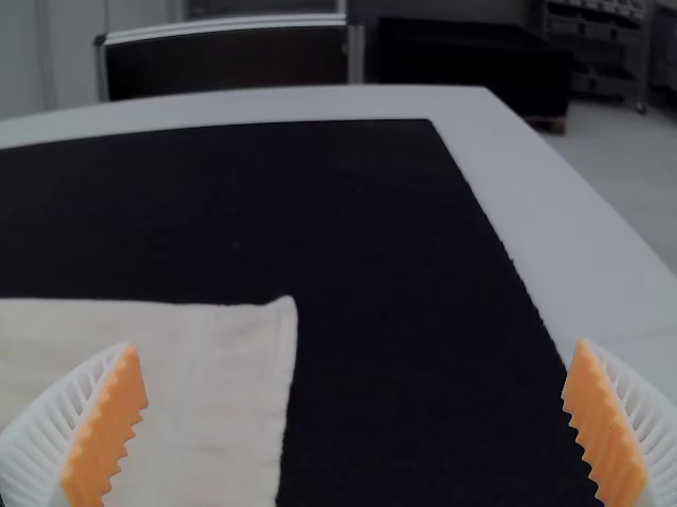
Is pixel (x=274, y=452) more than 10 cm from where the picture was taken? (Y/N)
Y
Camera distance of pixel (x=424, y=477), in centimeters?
31.3
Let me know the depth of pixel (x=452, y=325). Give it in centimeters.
43.7
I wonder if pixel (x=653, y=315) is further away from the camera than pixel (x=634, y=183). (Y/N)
N
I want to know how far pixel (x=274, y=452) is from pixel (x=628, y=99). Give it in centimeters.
448.6
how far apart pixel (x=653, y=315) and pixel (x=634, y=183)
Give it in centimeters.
251.4
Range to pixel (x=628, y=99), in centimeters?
393.0
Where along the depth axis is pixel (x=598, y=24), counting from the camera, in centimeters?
352.9
